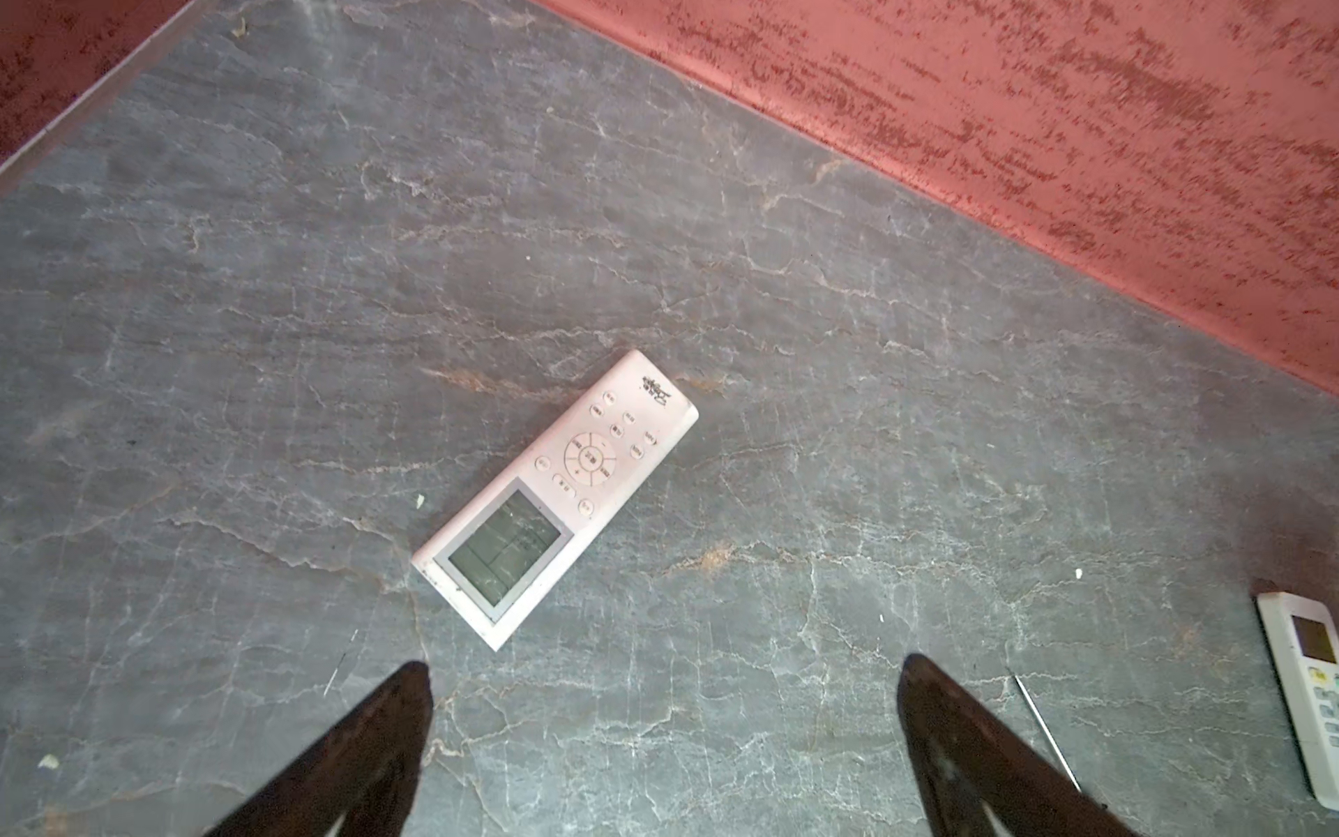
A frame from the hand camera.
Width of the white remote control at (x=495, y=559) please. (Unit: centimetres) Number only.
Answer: 5.3
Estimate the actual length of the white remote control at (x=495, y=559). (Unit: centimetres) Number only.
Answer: 15.2
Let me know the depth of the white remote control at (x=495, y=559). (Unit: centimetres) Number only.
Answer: 21.8
